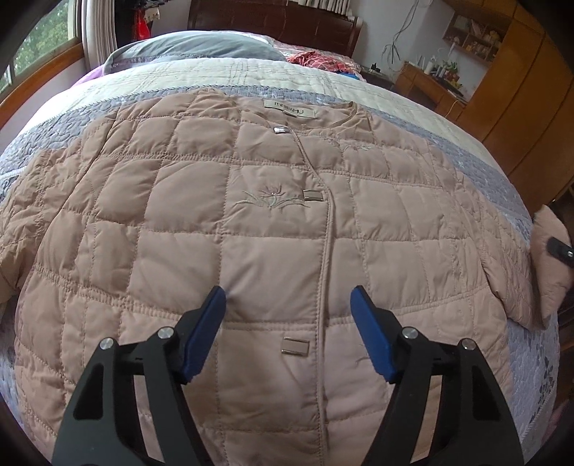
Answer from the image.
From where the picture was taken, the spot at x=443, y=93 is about 54.6 inches away.
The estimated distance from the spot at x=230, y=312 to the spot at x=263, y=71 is 16.6 inches.
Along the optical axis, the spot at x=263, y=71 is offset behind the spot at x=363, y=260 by 7.8 inches.
